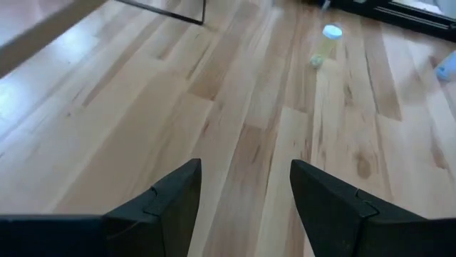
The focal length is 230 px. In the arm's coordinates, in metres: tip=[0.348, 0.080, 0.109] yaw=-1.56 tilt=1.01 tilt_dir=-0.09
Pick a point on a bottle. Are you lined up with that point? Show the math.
Bottle: at (331, 31)
Spot straight below the gripper: (221, 235)
Offset right in the image ≈ 0.145 m
Offset up in the image ≈ 0.256 m
Image right, in the arm's axes = (cos(yaw), sin(yaw)) = (cos(-1.56), sin(-1.56)) = (0.011, -1.000)
Image up, in the arm's axes = (-sin(yaw), cos(yaw)) = (1.000, 0.011)
Move = offset right × image right + offset up × image up = 0.145 × (0.011, -1.000) + 0.256 × (1.000, 0.011) = (0.258, -0.142) m
Target = tip + move = (0.348, 0.080) + (0.258, -0.142) = (0.606, -0.062) m
Length of the move = √(0.258² + (-0.142)²) = 0.294 m
Lined up (within 0.02 m)? 0.294 ≥ 0.02, so no
